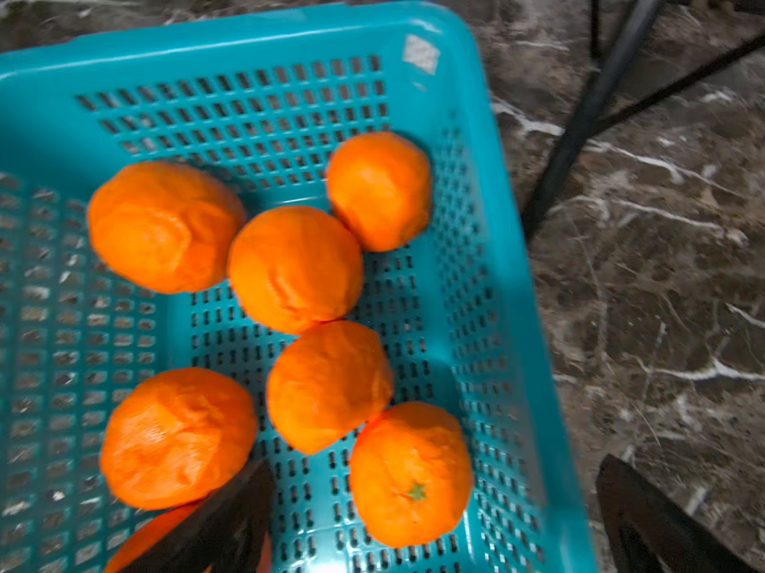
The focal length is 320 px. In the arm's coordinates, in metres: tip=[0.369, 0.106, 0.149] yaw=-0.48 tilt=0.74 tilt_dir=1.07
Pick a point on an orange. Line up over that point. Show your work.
Orange: pixel (165, 217)
Going straight down, the gripper lands at: (429, 439)
Error right in the picture: about -0.149 m
Error up in the picture: about 0.109 m
Picture right, in the arm's axes = (cos(yaw), sin(yaw)) = (cos(-0.48), sin(-0.48)) = (0.887, -0.462)
Picture up, in the arm's axes = (-sin(yaw), cos(yaw)) = (0.462, 0.887)
Move = error right * picture right + error up * picture up = -0.149 * (0.887, -0.462) + 0.109 * (0.462, 0.887) = (-0.082, 0.166) m
Goal = tip + move = (0.369, 0.106) + (-0.082, 0.166) = (0.287, 0.272) m
Distance to move = sqrt((-0.082)^2 + 0.166^2) = 0.185 m
Lined up already (within 0.02 m)? 0.185 >= 0.02, so no
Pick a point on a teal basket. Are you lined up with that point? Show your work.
Teal basket: pixel (242, 96)
Going straight down, the gripper lands at: (429, 439)
Error right in the picture: about -0.106 m
Error up in the picture: about 0.169 m
Picture right, in the arm's axes = (cos(yaw), sin(yaw)) = (cos(-0.48), sin(-0.48)) = (0.887, -0.462)
Picture up, in the arm's axes = (-sin(yaw), cos(yaw)) = (0.462, 0.887)
Move = error right * picture right + error up * picture up = -0.106 * (0.887, -0.462) + 0.169 * (0.462, 0.887) = (-0.016, 0.199) m
Goal = tip + move = (0.369, 0.106) + (-0.016, 0.199) = (0.353, 0.305) m
Distance to move = sqrt((-0.016)^2 + 0.199^2) = 0.200 m
Lined up (within 0.02 m)? 0.200 >= 0.02, so no
